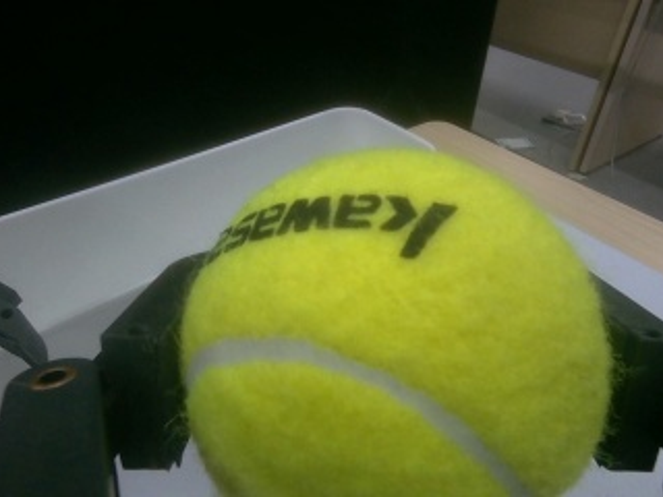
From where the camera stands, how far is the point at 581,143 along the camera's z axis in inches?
63.23

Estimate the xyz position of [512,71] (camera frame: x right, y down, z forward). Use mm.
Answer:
(1004, -980, 2486)

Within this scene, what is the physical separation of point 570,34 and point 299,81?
3.179ft

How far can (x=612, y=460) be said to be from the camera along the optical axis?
0.242ft

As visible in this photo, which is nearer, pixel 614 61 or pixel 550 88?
pixel 614 61

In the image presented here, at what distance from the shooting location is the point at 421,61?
1.38 meters

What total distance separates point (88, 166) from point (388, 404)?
1.26 metres

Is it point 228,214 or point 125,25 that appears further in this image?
point 125,25

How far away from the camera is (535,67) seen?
252.4 centimetres

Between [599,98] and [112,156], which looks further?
[599,98]

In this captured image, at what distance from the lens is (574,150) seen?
1.64m

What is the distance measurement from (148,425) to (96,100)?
116.2 cm

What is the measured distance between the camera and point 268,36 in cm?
116.2

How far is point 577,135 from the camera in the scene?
6.210 ft

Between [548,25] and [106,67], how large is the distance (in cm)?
144.8

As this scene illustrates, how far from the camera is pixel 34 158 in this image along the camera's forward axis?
1044mm

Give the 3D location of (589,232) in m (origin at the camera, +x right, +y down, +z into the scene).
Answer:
(0.229, -0.014, 0.398)

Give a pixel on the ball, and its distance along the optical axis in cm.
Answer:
[396,332], 4.5 cm
